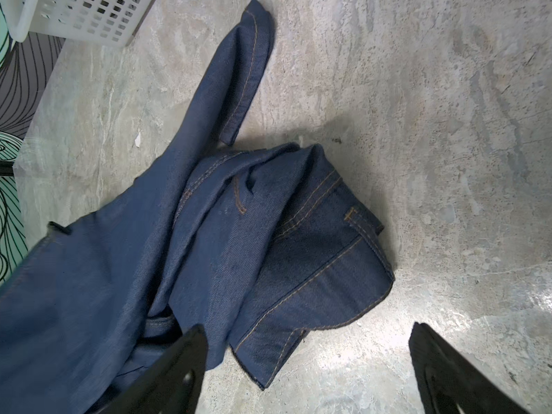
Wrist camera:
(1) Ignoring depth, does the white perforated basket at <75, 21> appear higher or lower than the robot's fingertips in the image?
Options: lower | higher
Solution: higher
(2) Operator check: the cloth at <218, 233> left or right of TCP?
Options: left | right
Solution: left
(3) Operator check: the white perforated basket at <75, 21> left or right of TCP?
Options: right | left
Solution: left
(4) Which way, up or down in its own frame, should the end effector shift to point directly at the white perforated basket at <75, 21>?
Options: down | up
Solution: up
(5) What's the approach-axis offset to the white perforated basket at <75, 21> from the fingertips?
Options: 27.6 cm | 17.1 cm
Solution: 27.6 cm
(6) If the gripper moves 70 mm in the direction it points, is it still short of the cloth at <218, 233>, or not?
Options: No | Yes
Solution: Yes
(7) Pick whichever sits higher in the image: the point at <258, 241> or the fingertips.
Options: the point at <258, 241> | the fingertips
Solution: the point at <258, 241>
